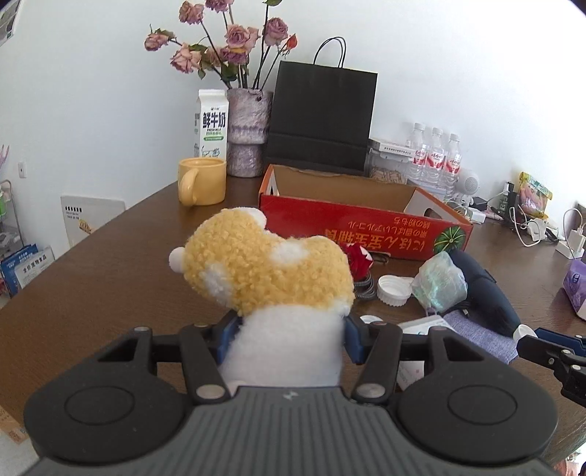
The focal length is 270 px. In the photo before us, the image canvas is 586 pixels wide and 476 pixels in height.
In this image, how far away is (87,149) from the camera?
81.4 centimetres

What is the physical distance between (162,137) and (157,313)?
757mm

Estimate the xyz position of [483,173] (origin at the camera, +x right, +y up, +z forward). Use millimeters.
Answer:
(649, 241, 734)

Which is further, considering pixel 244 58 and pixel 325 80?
pixel 325 80

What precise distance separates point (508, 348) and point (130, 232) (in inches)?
19.99

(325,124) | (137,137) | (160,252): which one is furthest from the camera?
(137,137)

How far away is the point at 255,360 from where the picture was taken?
0.098 metres

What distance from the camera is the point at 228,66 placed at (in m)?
0.571

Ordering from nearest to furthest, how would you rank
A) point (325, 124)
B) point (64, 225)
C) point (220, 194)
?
1. point (220, 194)
2. point (325, 124)
3. point (64, 225)

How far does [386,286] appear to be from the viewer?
11.33 inches

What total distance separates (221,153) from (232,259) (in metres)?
0.592

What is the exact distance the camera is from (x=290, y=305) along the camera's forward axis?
117 millimetres

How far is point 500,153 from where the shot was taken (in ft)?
2.281

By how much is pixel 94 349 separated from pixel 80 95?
1.097 metres

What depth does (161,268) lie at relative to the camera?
0.982 ft

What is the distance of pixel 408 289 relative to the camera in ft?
0.940

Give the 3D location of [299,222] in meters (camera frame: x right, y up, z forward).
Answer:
(0.011, 0.029, 0.353)

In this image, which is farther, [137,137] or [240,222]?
[137,137]

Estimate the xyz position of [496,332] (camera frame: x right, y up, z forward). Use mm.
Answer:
(220, -94, 221)

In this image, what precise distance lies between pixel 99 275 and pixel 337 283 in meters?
0.285

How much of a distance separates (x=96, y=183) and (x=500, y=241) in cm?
136.6

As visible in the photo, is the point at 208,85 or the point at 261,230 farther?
the point at 208,85

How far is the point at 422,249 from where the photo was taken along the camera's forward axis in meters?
0.375
